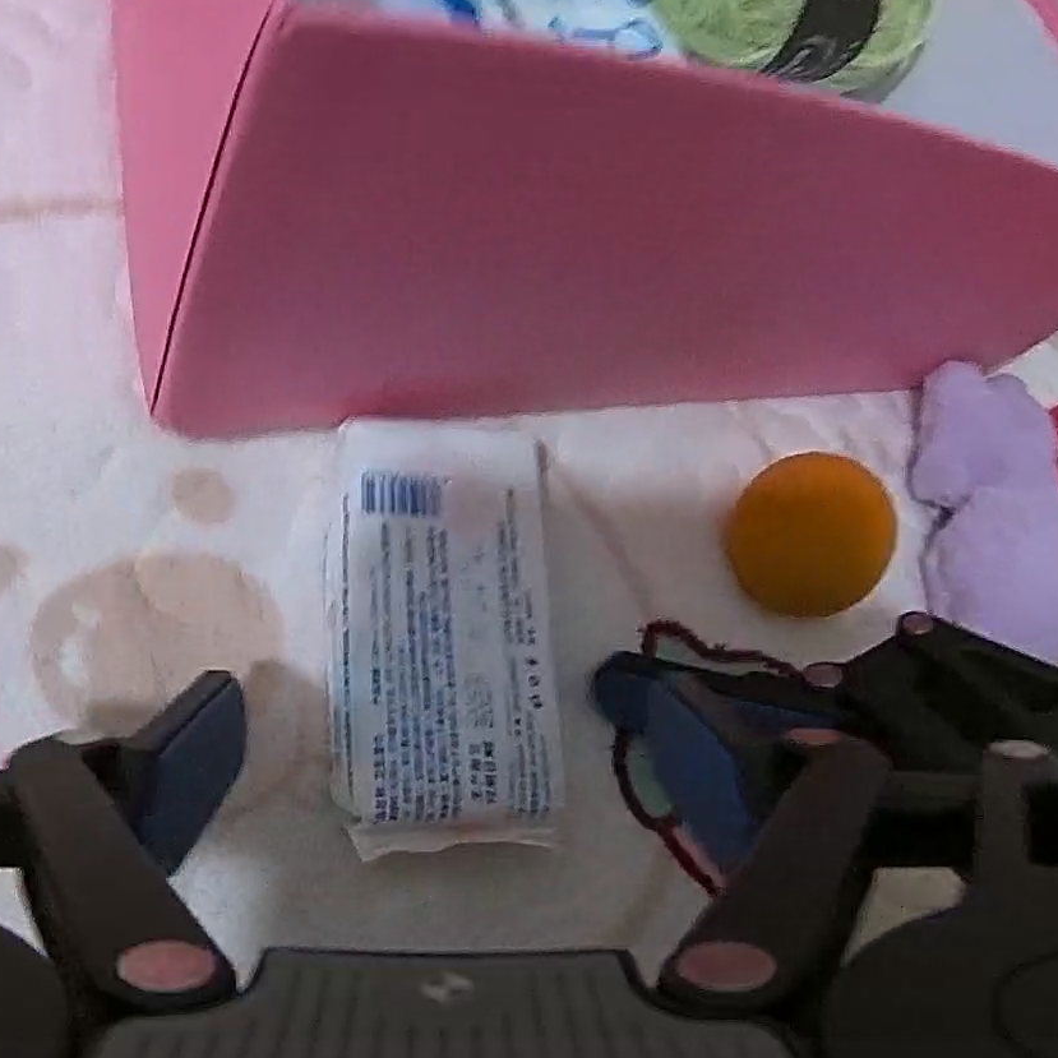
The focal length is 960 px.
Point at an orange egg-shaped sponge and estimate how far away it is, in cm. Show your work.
Pixel: (811, 536)
Endpoints: (770, 611), (852, 460)
Span in pixels = √((852 − 770)² + (611 − 460)²) = 172 px
Physical span ≈ 4.0 cm
Distance = focal length × physical span ÷ span in pixels = 960 × 4.0 ÷ 172 = 22.3 cm
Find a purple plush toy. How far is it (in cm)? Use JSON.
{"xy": [1016, 564], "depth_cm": 22.4}
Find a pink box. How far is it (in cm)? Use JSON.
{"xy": [378, 208], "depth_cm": 13.0}
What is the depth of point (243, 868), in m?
0.16
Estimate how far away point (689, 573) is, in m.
0.22
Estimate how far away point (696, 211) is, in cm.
15.0
